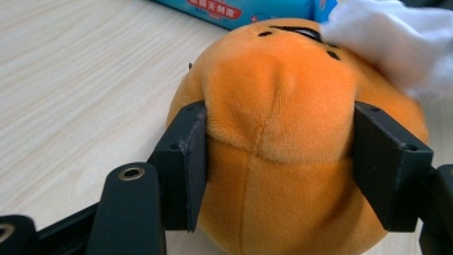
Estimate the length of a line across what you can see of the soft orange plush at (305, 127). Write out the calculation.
Real span ≈ 7.9 cm
Edge pixels: (216, 242), (359, 59)
Apparent span = √((359 - 216)² + (242 - 59)²) = 232 px
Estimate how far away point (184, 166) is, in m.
0.070
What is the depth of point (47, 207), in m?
0.147
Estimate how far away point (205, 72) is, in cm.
9.9
